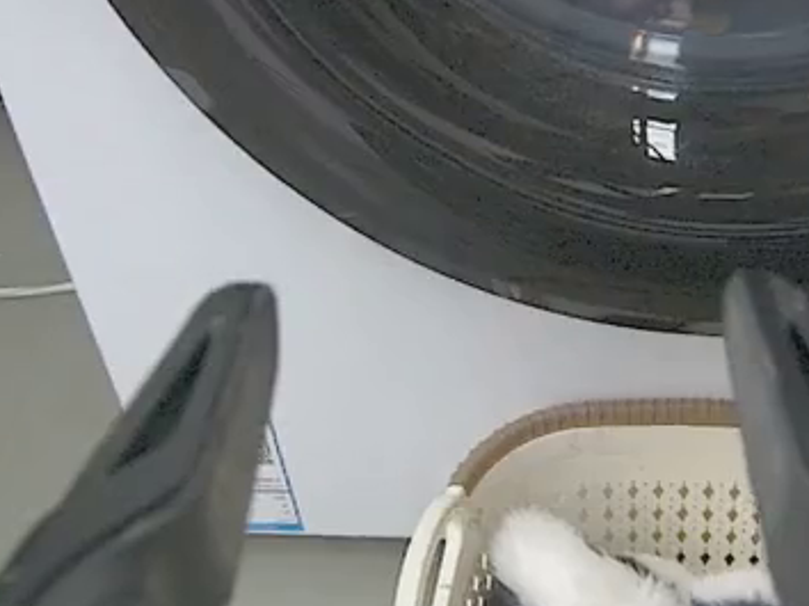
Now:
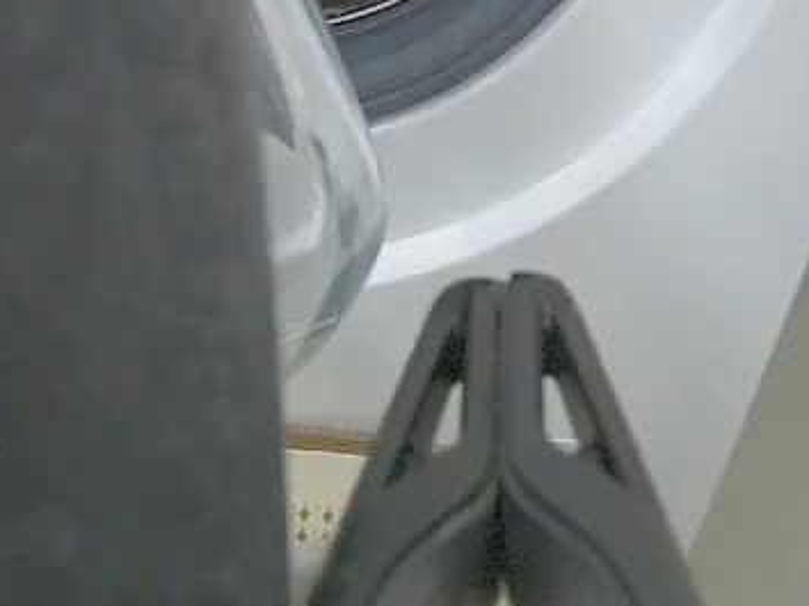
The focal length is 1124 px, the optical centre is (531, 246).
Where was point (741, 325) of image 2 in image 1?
out of view
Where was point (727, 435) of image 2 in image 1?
out of view
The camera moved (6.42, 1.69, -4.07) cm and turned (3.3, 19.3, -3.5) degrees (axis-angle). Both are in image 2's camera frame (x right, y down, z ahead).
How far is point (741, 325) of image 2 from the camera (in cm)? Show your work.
Match in image 1: out of view, so can't triangulate
Depth by eye: about 59.1 cm
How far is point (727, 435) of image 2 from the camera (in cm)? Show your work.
Match in image 1: out of view, so can't triangulate
Depth by eye: about 64.1 cm
